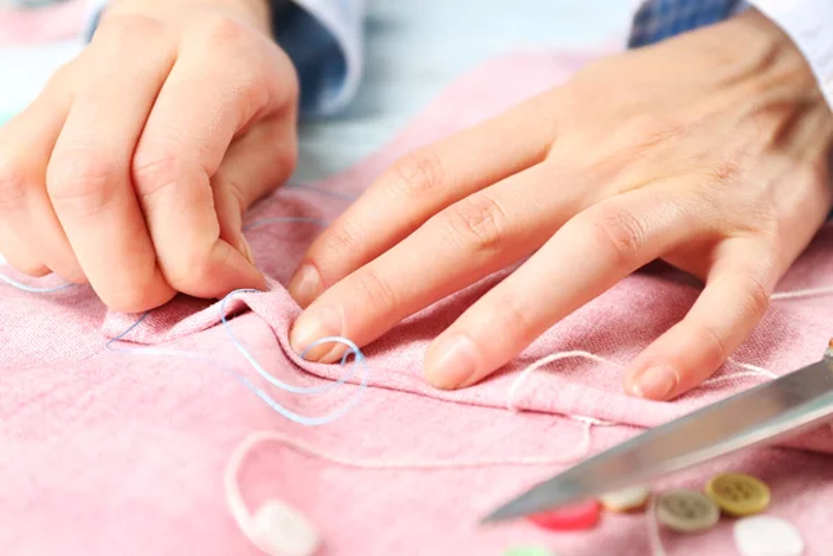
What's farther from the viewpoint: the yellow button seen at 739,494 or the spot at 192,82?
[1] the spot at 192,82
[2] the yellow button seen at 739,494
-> [1] the spot at 192,82
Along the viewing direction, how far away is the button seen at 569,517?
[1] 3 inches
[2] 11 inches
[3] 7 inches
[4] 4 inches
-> [2] 11 inches
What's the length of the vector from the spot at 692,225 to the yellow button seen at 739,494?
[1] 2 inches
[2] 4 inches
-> [2] 4 inches
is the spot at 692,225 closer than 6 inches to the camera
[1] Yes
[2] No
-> [2] No
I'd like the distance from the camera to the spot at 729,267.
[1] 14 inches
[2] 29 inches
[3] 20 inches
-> [1] 14 inches
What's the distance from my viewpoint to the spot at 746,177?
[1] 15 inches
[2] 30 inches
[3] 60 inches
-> [1] 15 inches
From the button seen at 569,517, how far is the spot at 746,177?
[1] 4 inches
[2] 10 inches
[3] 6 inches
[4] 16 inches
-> [3] 6 inches
